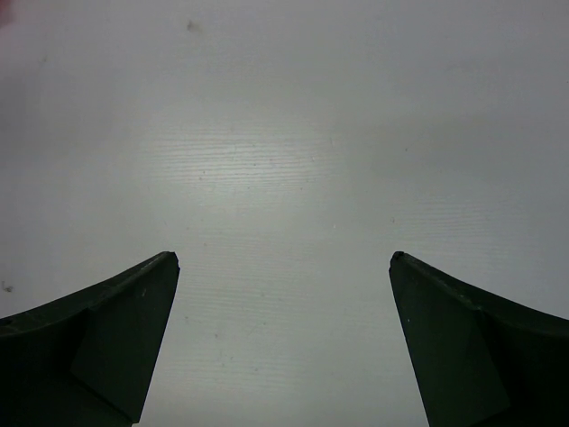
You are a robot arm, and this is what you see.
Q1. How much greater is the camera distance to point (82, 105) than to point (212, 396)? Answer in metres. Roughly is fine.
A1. ~0.07 m

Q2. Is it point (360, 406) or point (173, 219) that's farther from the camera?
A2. Point (173, 219)

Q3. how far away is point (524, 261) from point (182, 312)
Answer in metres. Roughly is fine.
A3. ~0.31 m

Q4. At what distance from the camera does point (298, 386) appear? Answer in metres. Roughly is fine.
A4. ~0.32 m

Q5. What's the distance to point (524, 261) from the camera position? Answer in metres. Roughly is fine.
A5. ~0.30 m

